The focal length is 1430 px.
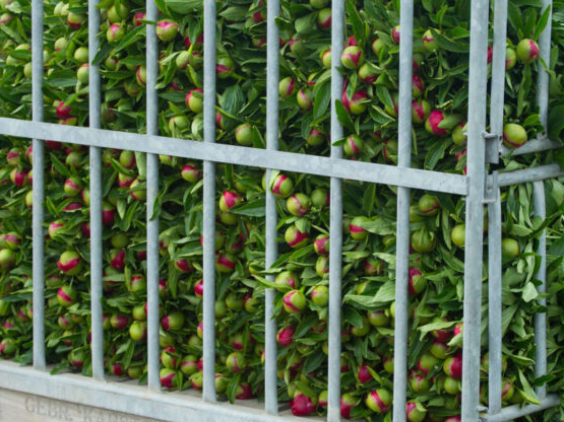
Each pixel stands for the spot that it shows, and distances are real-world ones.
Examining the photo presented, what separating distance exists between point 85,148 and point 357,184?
3.40 ft

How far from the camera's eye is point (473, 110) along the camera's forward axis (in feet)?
11.9

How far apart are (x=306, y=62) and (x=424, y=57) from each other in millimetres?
392

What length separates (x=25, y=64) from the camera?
4.75 m

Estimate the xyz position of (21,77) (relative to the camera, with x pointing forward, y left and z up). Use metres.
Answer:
(4.80, 0.87, 0.45)

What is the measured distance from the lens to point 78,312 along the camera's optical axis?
4596mm

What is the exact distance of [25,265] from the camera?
475 centimetres

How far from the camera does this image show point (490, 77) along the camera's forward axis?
3.81 meters

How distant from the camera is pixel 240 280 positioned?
429 centimetres

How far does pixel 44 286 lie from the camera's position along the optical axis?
15.3 feet

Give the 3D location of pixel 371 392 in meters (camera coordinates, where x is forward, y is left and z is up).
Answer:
(4.02, -0.25, -0.51)

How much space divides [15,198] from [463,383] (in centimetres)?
176

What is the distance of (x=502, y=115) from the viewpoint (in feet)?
12.2

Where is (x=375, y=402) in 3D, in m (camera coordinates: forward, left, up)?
(3.99, -0.26, -0.54)

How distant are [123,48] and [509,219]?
1.31 meters

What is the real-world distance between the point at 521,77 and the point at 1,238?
1849mm

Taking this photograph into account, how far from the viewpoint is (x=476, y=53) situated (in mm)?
3603

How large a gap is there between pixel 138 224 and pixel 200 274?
0.26 meters

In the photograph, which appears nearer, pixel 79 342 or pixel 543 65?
pixel 543 65

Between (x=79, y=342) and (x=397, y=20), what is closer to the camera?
(x=397, y=20)
